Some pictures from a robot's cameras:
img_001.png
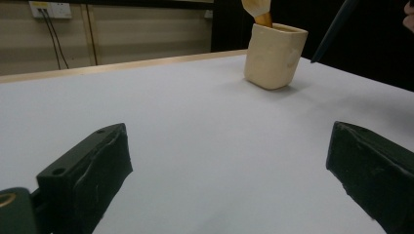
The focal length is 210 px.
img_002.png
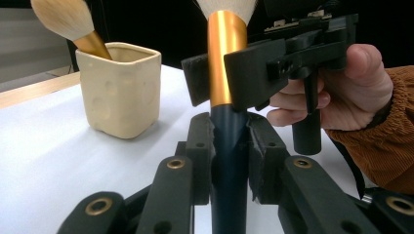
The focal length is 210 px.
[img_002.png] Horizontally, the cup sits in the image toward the left.
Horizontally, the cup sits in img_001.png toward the right.
